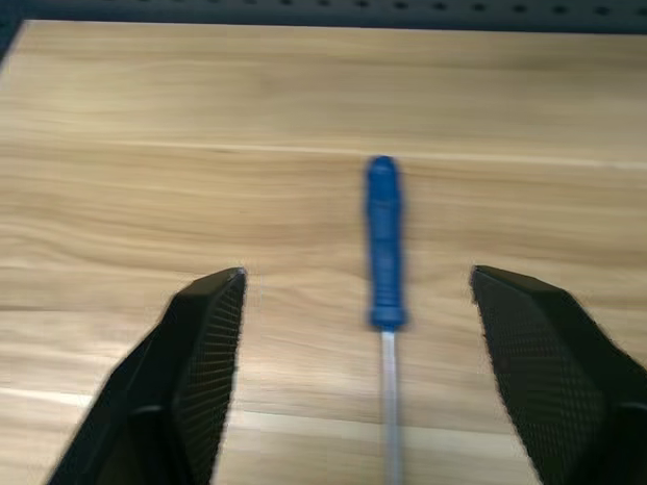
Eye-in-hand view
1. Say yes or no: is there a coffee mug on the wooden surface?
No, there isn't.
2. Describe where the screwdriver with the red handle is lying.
The screwdriver's handle is blue, not red, and it lies on the wooden surface between the gripper fingers.
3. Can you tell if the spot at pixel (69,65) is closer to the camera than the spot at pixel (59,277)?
No.
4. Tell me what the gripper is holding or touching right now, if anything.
Nothing.
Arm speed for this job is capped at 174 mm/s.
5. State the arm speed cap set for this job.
The arm speed is capped at 174 mm/s.
